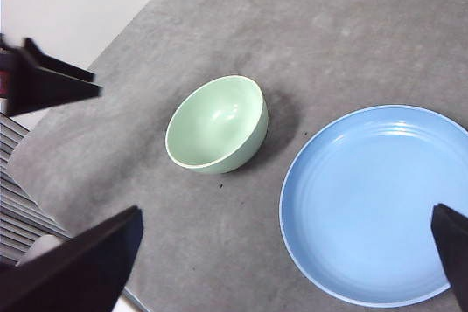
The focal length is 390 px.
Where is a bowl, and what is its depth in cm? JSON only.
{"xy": [217, 124], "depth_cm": 54.7}
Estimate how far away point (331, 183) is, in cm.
41.1
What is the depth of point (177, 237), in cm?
46.3
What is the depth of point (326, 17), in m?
0.583
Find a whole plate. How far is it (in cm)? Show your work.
Location: (389, 203)
Edge pixels: (321, 288), (450, 120)
Apparent size = sqrt((450 - 321)^2 + (288 - 120)^2) = 212 px
Physical size: about 19.5 cm
Distance from the camera = focal length * physical size / apparent size = 390 * 19.5 / 212 = 35.9 cm
